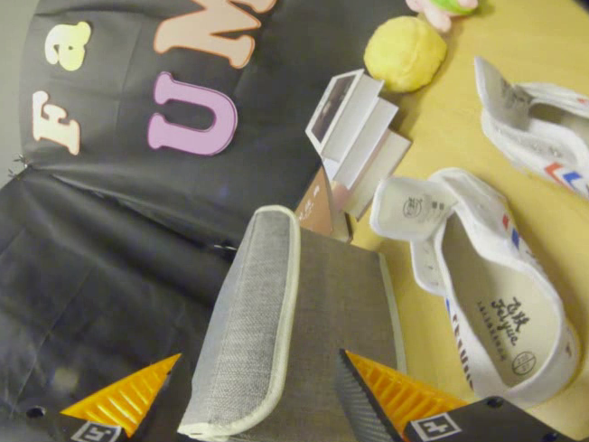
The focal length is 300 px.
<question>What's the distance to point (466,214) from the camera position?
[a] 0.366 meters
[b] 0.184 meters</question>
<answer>b</answer>
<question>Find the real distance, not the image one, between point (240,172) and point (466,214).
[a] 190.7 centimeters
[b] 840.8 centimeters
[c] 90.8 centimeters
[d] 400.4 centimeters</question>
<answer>c</answer>
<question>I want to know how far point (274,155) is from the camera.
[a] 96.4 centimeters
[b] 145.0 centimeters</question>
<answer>a</answer>
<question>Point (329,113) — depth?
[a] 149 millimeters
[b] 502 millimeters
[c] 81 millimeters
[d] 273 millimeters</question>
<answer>b</answer>
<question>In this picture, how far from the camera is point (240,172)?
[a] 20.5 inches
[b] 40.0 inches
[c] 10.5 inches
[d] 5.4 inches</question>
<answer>b</answer>
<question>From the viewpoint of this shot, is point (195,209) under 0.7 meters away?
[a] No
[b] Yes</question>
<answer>a</answer>
